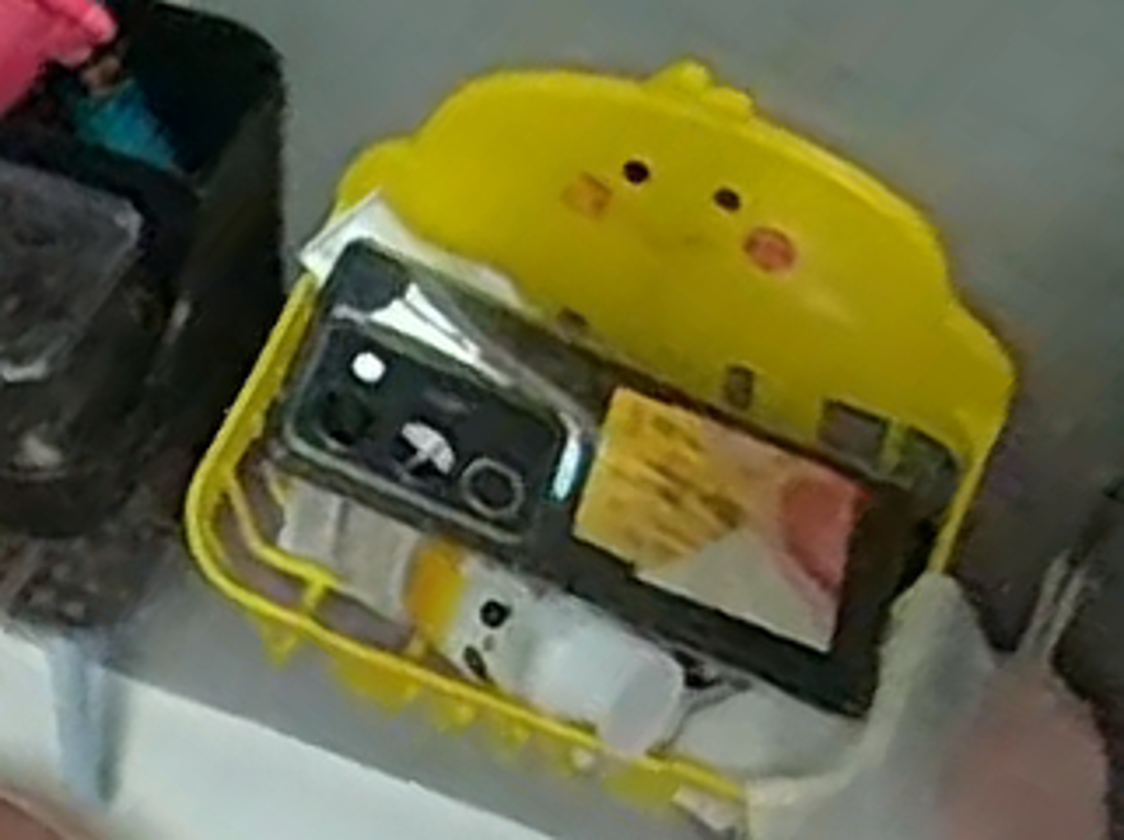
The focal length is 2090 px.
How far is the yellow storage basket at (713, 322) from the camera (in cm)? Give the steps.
Edges: (299, 253), (954, 561)
Actual size ≈ 18.8 cm
Size in pixels = √((954 − 299)² + (561 − 253)²) = 724 px
Depth = focal length × actual size ÷ size in pixels = 2090 × 18.8 ÷ 724 = 54.3 cm
